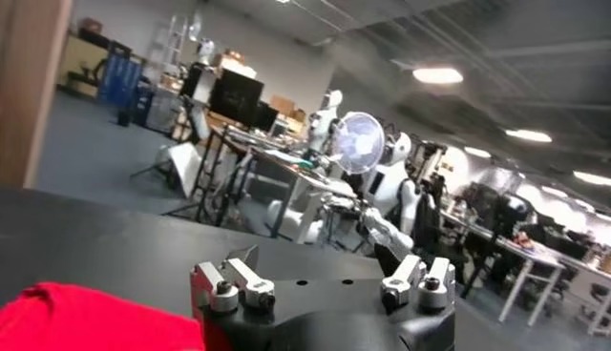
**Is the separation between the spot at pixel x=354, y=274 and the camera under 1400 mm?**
Yep

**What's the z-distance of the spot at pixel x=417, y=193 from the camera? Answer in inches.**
76.6 in

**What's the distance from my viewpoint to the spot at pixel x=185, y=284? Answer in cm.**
41.3 cm

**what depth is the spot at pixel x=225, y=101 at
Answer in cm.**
215.8 cm

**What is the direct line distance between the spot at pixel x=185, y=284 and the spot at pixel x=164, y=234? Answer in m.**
0.142 m

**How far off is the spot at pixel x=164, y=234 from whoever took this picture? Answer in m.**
0.523 m

